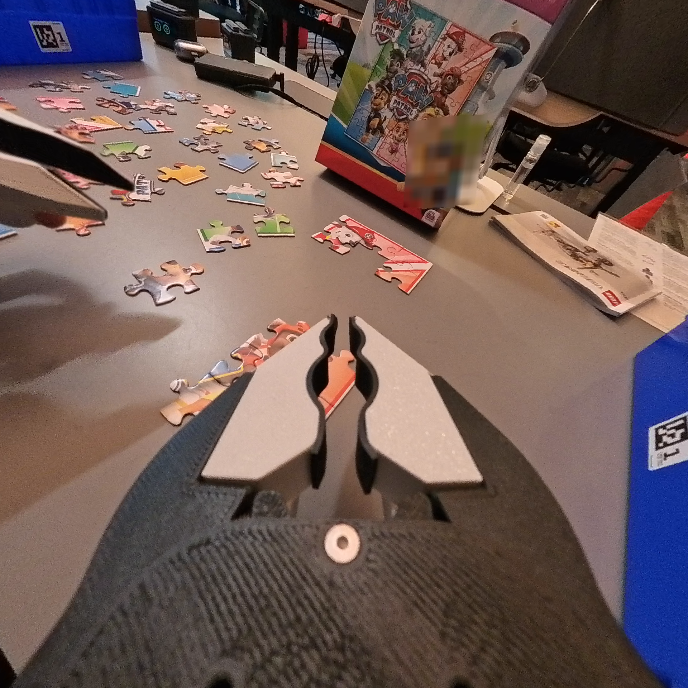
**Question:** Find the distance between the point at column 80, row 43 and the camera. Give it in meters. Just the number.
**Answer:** 0.421

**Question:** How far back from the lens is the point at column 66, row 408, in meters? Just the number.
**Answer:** 0.154

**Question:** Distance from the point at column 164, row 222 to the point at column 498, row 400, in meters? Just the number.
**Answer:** 0.322

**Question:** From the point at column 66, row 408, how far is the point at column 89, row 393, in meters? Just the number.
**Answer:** 0.011

